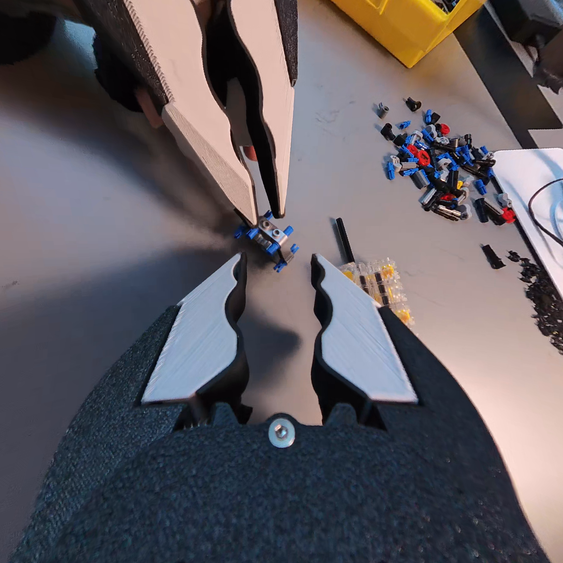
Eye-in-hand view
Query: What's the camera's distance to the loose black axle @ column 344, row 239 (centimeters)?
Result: approx. 18.2 cm
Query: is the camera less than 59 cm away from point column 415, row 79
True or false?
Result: true
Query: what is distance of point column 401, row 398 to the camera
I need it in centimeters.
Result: approx. 6.3 cm
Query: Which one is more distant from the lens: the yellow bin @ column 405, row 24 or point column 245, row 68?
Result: the yellow bin @ column 405, row 24
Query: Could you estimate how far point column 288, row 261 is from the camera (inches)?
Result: approx. 6.3 in
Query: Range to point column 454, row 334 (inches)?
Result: approx. 7.4 in
